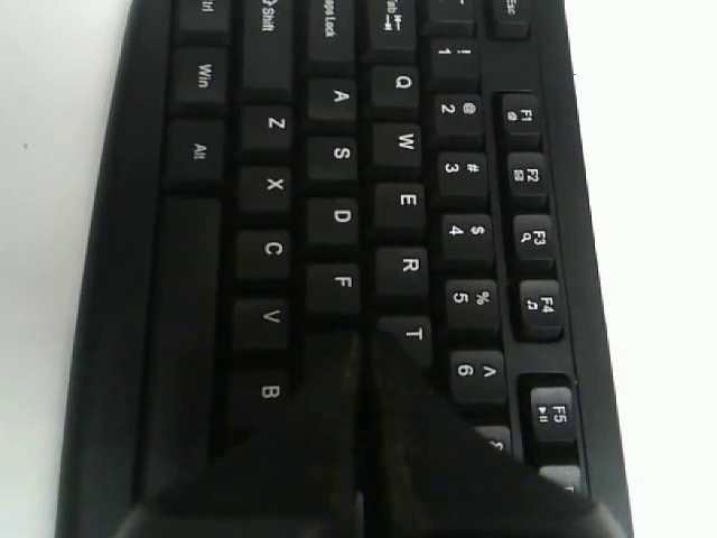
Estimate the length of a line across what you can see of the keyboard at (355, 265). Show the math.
True size: about 14.1 cm
Edges: (86, 269), (597, 263)
Size in pixels = sqrt((597 - 86)^2 + (269 - 263)^2) = 511 px
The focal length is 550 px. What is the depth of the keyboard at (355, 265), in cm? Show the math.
Depth = focal length * true size / size in pixels = 550 * 14.1 / 511 = 15.2 cm
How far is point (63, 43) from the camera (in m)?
0.179
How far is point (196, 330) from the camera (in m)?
0.142
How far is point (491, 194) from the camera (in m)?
0.158
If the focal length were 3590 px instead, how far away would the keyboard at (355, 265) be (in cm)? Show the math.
Depth = focal length * true size / size in pixels = 3590 * 14.1 / 511 = 99.1 cm
